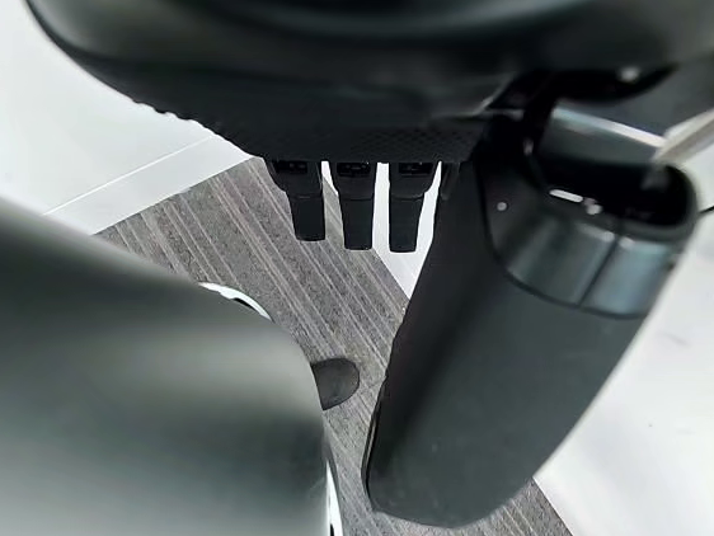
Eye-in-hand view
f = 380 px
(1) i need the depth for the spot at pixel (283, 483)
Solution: 7.5 cm
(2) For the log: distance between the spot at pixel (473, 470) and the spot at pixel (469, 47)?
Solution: 6.2 cm
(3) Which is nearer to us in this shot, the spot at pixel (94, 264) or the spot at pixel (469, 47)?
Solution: the spot at pixel (469, 47)
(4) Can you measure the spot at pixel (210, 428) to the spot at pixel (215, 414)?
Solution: 0.4 cm
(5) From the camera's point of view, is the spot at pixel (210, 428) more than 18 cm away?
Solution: no
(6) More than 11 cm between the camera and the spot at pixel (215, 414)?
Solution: no
